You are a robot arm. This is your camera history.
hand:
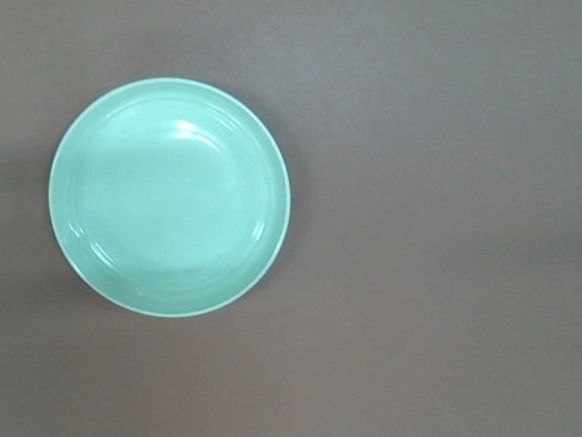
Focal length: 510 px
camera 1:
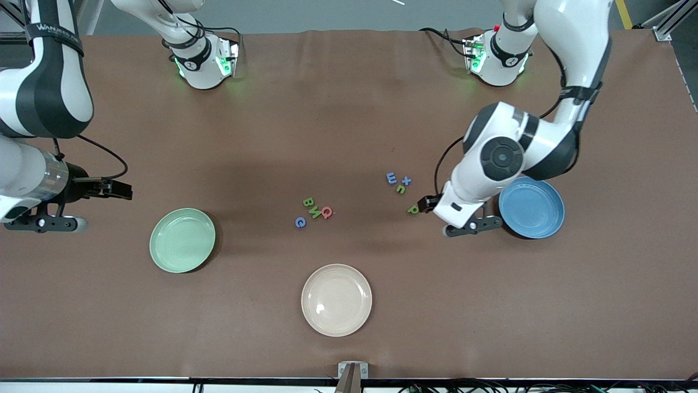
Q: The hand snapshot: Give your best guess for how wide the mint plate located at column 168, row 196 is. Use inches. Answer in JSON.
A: {"estimate_in": 7.7}
